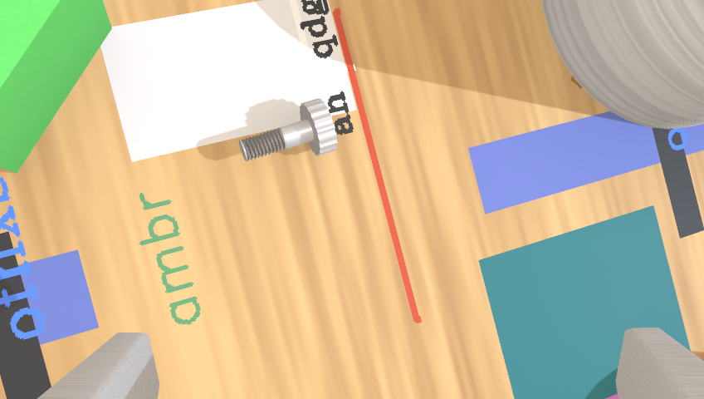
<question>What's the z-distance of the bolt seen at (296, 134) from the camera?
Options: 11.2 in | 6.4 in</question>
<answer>6.4 in</answer>
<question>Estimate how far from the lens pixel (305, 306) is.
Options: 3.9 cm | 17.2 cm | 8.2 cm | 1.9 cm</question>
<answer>17.2 cm</answer>
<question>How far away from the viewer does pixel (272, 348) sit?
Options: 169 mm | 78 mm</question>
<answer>169 mm</answer>
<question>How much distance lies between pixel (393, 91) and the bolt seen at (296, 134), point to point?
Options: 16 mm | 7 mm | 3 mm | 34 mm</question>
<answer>34 mm</answer>
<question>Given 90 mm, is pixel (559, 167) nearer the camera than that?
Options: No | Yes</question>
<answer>No</answer>
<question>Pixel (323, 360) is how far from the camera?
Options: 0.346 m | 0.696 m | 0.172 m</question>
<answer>0.172 m</answer>
